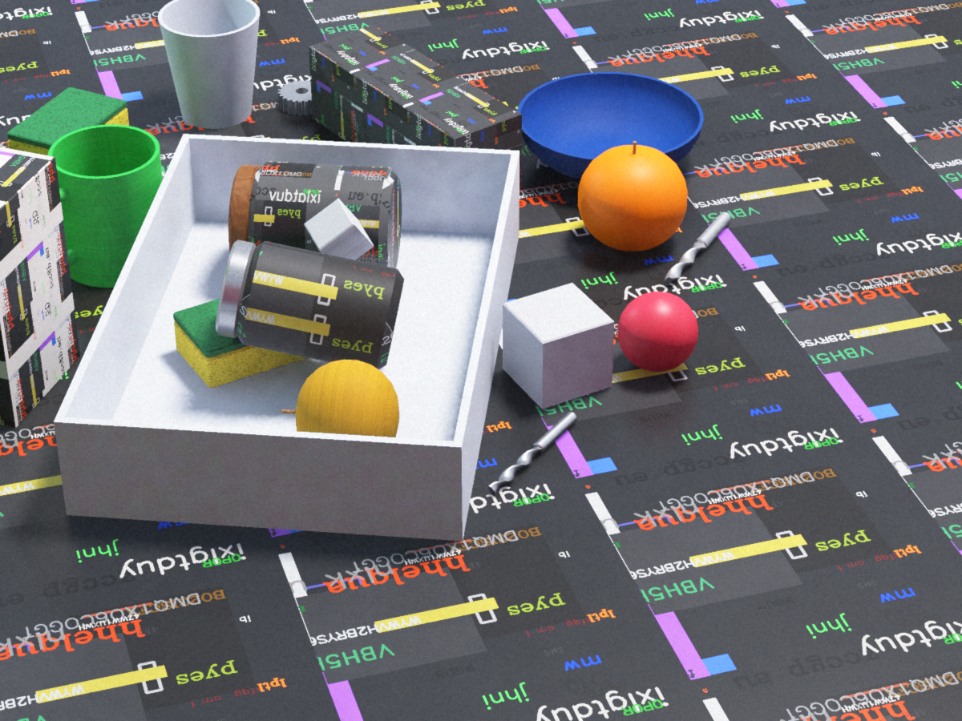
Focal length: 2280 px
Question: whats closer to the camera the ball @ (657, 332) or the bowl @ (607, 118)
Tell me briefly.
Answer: The ball, by the look of it.

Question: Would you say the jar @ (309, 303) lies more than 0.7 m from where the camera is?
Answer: Yep

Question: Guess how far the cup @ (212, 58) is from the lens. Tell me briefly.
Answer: 1.87 m from the camera.

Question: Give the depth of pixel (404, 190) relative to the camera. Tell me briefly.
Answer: Roughly 1.75 m from the viewpoint.

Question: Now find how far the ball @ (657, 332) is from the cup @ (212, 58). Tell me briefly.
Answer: It's about 0.50 m.

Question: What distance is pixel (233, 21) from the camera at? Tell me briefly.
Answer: Depth: 1.93 m.

